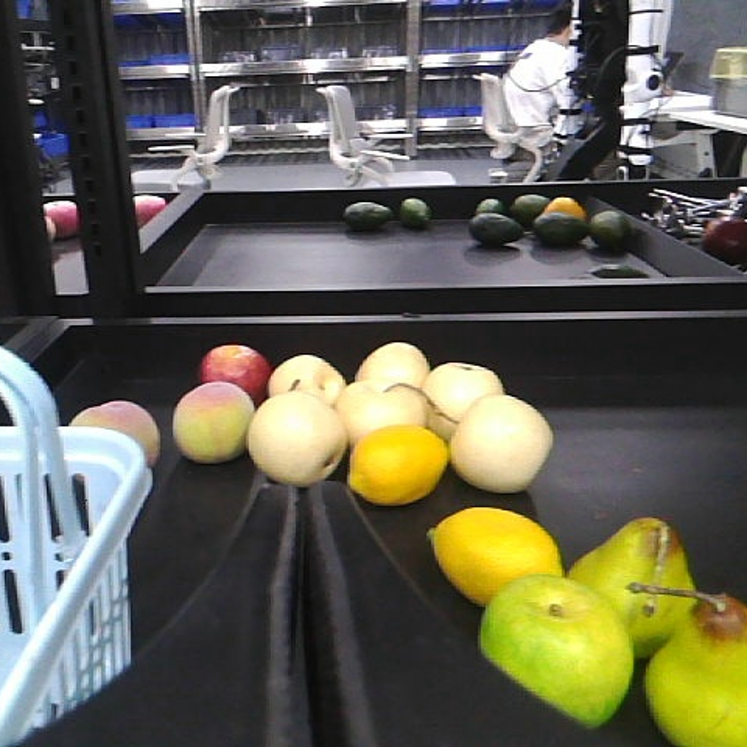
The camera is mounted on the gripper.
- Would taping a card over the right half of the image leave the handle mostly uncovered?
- yes
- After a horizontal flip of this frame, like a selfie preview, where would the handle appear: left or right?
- right
